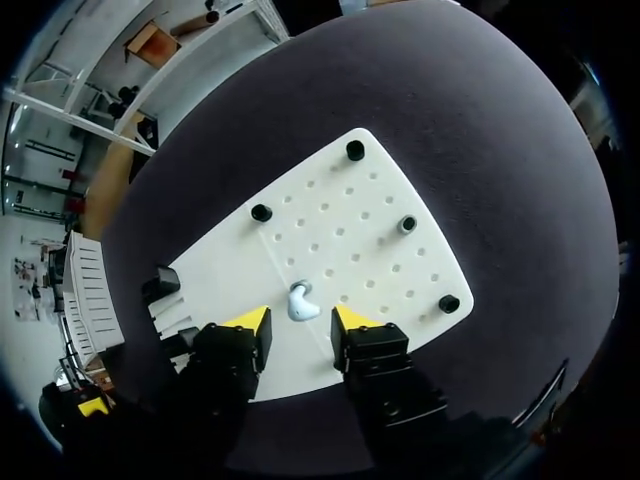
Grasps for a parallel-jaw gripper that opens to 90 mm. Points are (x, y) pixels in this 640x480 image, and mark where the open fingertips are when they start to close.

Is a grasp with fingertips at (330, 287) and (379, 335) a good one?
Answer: No

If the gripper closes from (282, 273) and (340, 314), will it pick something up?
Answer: Yes

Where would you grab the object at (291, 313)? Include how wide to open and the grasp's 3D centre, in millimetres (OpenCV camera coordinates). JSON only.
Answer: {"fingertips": [[286, 319], [329, 274]], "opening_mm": 44, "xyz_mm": [0, 42, 134]}

